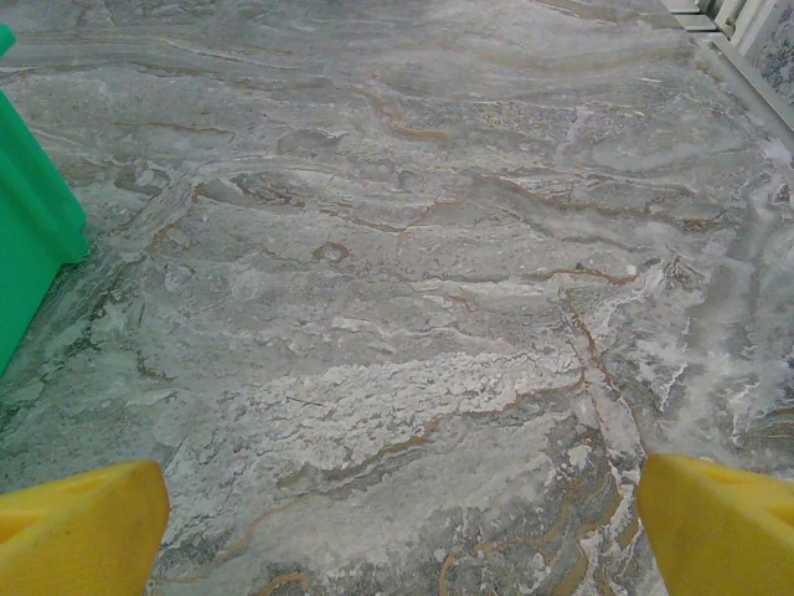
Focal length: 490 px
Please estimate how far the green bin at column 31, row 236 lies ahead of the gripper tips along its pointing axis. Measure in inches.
3.9
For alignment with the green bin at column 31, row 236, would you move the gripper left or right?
left
